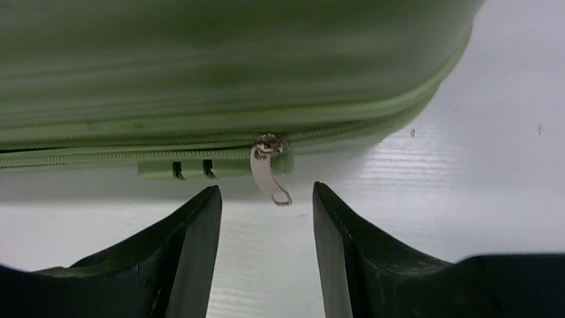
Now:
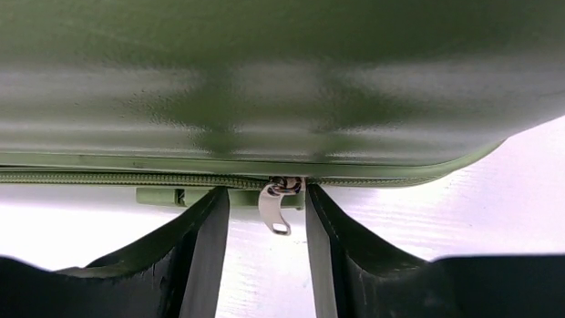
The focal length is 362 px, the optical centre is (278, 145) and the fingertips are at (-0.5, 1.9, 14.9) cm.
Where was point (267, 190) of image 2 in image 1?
[254, 154]
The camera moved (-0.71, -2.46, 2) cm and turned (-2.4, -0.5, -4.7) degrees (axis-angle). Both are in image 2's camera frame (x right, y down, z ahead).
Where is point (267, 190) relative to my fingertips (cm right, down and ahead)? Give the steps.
In image 1: (254, 154)
Lens distortion: small
Without the rotation = (254, 154) rotated by (2.4, 0.5, 4.7) degrees = (257, 137)
Parallax in y = 137 - 190 = -53 px
Pixels from centre = 137 - 145 = -8 px
Depth = (focal length * move down - pixels from centre * move ahead) / parallax = (362 * (-2.46) - (-8) * 2) / (-53) = (-890.52 - (-16)) / (-53) = -874.52 / (-53) = 16.5 cm
Right of the camera = (x - centre x) * depth / focal length = (267 - 278) * 16.5 / 362 = -0.5 cm
Down from the camera = (y - centre y) * depth / focal length = (190 - 145) * 16.5 / 362 = 2.1 cm
Offset = (right, down, depth) - fingertips = (-0.5, 2.1, 16.5) - (-0.5, 1.9, 14.9) = (0.0, 0.2, 1.6) cm
Would closing now pinch that exact spot? maybe
